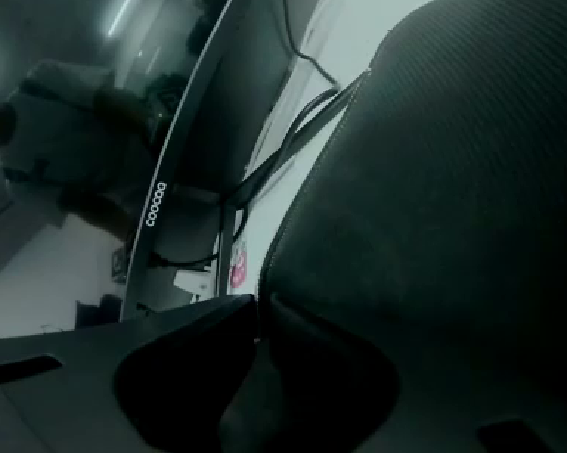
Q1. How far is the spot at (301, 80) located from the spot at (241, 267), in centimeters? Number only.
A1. 24.6

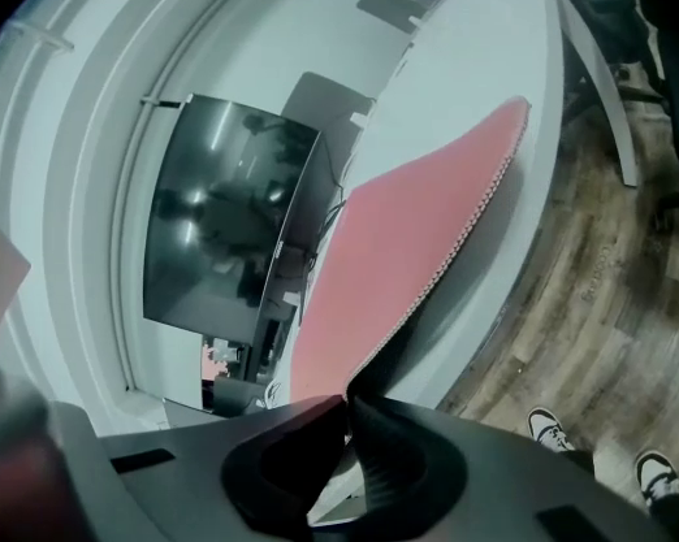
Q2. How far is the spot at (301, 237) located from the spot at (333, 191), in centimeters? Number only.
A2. 17.5

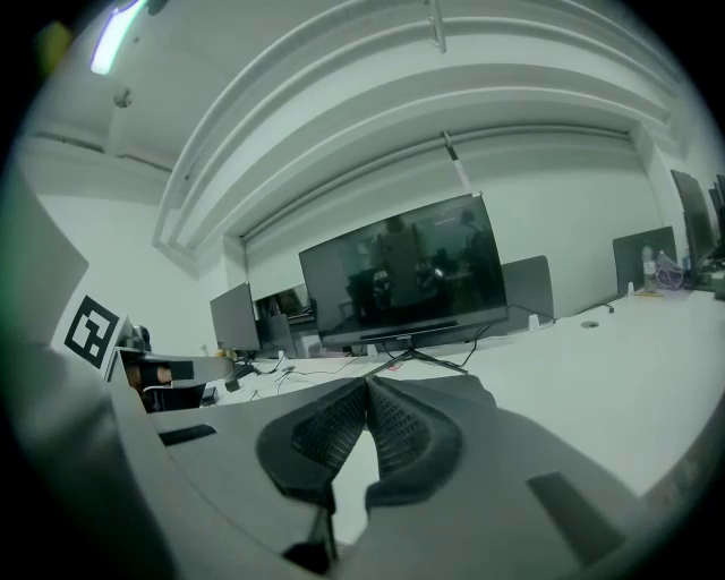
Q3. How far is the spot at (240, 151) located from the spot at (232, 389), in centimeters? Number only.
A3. 134.8

